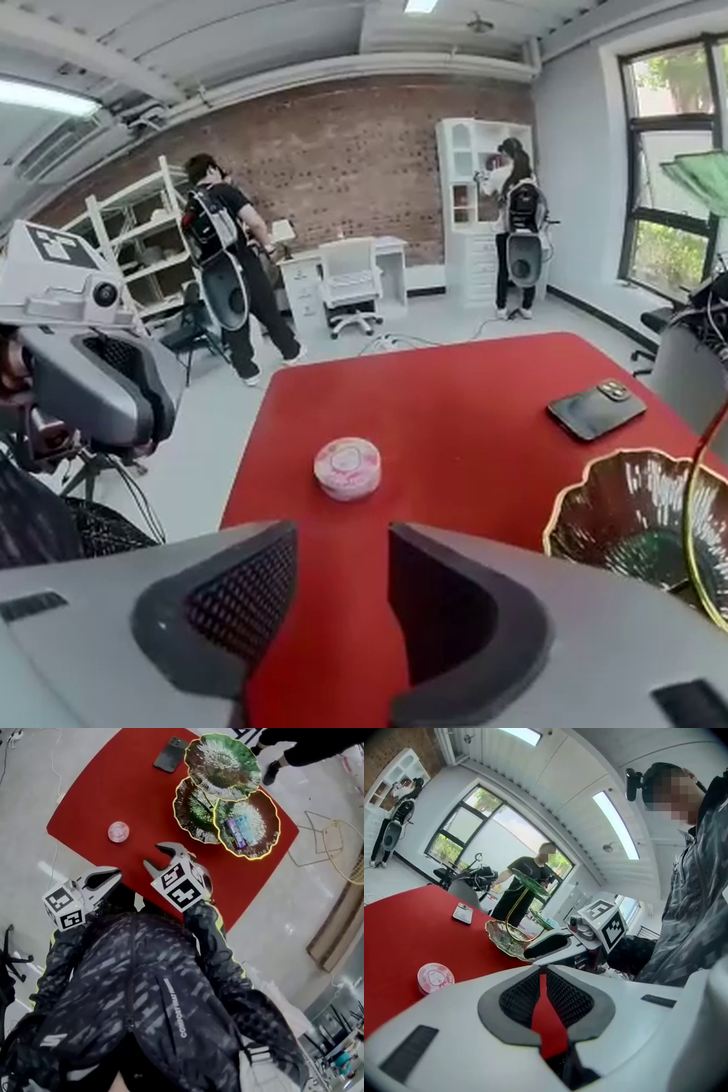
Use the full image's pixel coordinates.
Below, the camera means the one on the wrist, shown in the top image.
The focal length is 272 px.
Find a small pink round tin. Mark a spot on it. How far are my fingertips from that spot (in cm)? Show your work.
Where the fingertips would meet: at (323, 515), depth ≈ 10.7 cm
Small pink round tin: at (349, 467), depth ≈ 26.6 cm
Forward = object depth - fingertip depth = 26.6 - 10.7 = 15.9 cm
Right of the fingertips ≈ 1.6 cm
Down from the fingertips ≈ 2.7 cm
Total distance = sqrt(forward^2 + right^2 + down^2) = sqrt(15.9^2 + 1.6^2 + 2.7^2) = 16.2 cm
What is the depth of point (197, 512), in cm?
120.2
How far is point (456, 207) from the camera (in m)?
2.540
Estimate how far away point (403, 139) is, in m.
2.278
